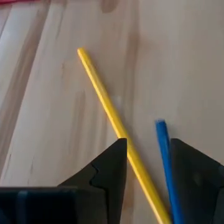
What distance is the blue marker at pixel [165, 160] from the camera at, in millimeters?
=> The blue marker at pixel [165, 160] sits about 142 mm away.
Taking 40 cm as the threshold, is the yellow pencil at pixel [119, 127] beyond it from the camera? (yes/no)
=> No.
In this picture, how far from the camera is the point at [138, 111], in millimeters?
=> Approximately 167 mm.
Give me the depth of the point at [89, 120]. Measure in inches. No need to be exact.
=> The camera is 7 in from the point at [89, 120].
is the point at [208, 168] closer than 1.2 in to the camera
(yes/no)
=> No.
